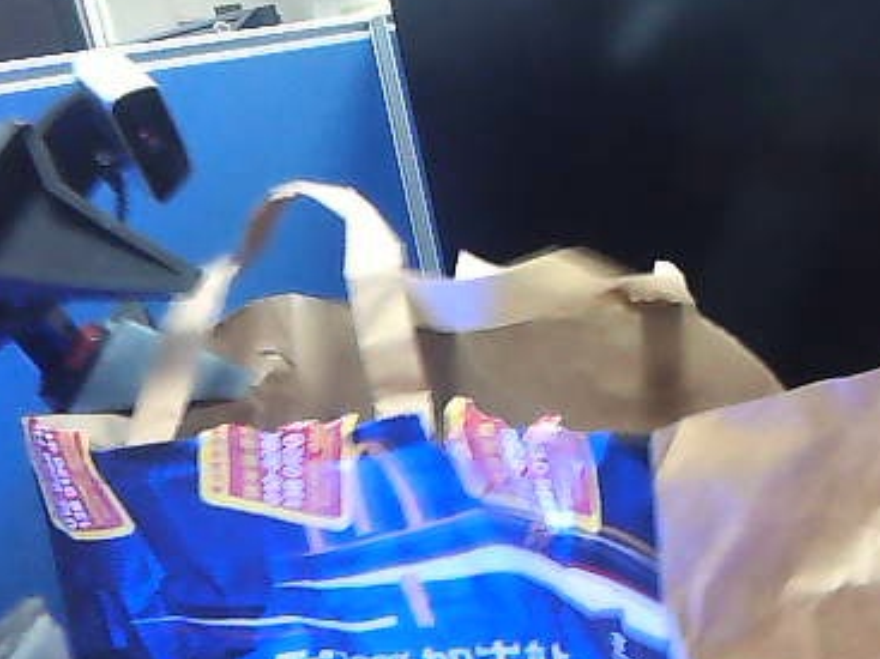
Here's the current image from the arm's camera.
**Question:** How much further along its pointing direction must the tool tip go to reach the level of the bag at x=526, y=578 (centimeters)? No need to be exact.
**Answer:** 18 centimeters forward.

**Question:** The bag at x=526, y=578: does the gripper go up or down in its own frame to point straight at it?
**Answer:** Down.

